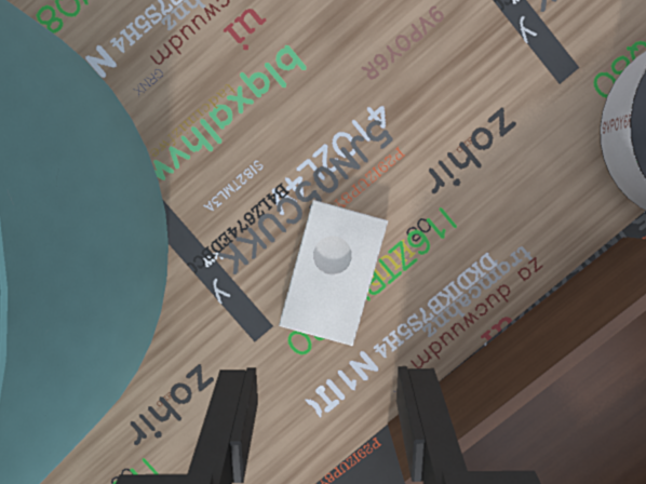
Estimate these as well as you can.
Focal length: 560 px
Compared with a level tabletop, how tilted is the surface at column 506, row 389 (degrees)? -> 90
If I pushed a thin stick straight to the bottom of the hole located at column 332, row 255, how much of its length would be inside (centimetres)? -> 0.4
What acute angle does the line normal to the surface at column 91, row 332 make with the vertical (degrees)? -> 89
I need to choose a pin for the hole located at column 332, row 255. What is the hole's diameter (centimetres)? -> 1.8
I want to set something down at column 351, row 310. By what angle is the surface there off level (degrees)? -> 0
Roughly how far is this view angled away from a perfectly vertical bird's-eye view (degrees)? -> 3
